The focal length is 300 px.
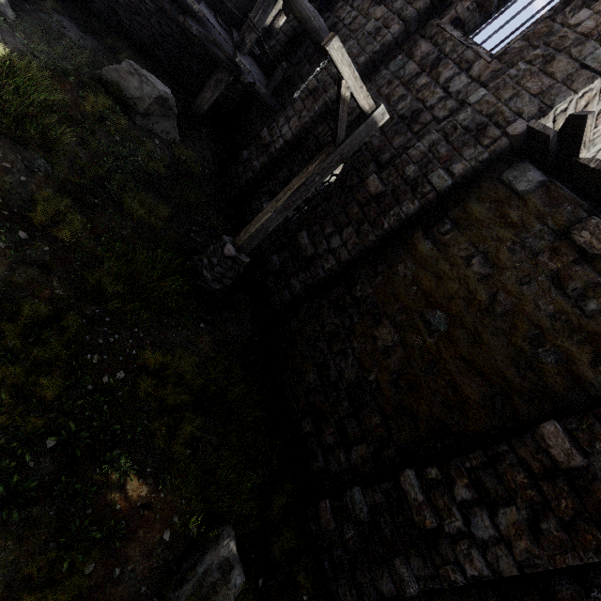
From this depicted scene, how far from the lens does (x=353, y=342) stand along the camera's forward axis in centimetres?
610

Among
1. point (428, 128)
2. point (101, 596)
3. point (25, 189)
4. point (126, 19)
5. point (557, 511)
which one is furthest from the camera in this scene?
point (126, 19)

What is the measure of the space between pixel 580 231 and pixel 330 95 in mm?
6823

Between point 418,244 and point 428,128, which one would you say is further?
point 428,128

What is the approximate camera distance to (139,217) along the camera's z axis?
635cm

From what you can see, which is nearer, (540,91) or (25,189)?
(25,189)

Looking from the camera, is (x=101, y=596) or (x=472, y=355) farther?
(x=472, y=355)

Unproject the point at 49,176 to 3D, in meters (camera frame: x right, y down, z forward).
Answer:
(-4.10, -2.03, 4.90)

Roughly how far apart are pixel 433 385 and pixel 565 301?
7.25 feet

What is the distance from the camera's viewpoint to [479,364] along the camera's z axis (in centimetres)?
468

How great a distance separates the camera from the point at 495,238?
5.05 meters

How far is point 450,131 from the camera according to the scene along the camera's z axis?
5.76 m

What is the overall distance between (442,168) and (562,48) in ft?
8.12

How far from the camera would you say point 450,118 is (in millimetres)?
5836

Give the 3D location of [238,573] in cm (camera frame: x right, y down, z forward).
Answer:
(-83, 369, 407)

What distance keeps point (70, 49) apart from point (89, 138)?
2431 millimetres

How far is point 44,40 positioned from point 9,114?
2.90 metres

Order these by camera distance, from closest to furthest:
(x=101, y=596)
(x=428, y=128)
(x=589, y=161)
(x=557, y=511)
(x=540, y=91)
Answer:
1. (x=101, y=596)
2. (x=557, y=511)
3. (x=589, y=161)
4. (x=540, y=91)
5. (x=428, y=128)

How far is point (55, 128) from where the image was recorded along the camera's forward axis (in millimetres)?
5320

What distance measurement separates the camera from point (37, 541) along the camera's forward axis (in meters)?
3.08

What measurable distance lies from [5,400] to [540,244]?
24.0 ft

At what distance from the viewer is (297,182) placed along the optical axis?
5480 millimetres

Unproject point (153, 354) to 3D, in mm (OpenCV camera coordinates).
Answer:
(-2249, 826, 4598)
